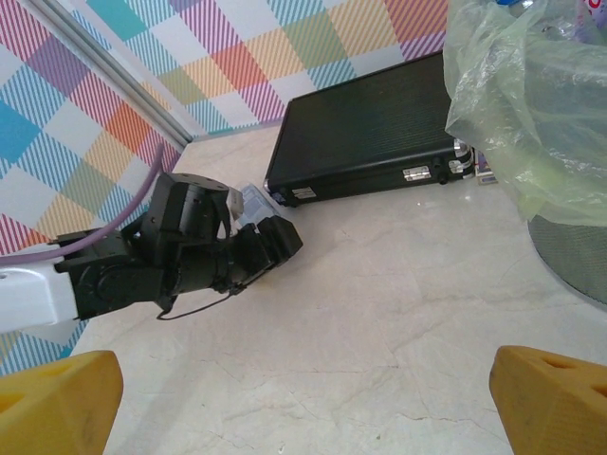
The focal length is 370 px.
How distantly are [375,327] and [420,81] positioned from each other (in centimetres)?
34.6

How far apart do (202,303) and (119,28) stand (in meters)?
0.56

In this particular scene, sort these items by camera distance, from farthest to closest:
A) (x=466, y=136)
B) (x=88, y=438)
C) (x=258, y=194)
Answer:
1. (x=258, y=194)
2. (x=466, y=136)
3. (x=88, y=438)

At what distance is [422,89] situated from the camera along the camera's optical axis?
1.679 ft

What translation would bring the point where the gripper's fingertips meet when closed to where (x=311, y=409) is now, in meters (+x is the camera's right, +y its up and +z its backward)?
(0.013, -0.169, -0.327)

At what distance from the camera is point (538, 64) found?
153 millimetres

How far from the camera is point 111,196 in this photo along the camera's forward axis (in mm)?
832

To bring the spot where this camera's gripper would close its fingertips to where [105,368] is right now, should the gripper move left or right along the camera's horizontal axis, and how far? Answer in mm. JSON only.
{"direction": "left", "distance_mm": 47}

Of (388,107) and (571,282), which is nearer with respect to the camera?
(571,282)

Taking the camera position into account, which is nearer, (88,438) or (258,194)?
(88,438)

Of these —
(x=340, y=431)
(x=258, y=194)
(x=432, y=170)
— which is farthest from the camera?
(x=258, y=194)

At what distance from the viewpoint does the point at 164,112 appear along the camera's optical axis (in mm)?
910

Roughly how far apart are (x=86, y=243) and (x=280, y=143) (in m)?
0.36

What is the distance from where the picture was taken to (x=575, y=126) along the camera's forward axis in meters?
0.16

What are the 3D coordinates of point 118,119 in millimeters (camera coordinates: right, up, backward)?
(-413, 248, -844)

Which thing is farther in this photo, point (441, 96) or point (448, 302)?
point (441, 96)

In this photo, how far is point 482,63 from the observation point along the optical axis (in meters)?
0.17

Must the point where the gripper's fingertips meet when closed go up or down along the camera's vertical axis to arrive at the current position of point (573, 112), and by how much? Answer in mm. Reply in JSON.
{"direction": "up", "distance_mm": 84}

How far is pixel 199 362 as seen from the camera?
0.54 m

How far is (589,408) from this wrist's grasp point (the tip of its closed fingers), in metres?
0.06

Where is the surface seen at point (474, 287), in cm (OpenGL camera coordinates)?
(19.0, -6.4, -40.1)

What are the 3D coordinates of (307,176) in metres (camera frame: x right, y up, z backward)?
(0.013, 0.075, -0.537)

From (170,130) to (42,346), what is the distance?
0.55 m

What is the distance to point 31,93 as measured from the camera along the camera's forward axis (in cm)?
70.3

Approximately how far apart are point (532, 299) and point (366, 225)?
21.9cm

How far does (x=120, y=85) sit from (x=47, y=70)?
143 millimetres

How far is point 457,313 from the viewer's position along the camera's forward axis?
15.59 inches
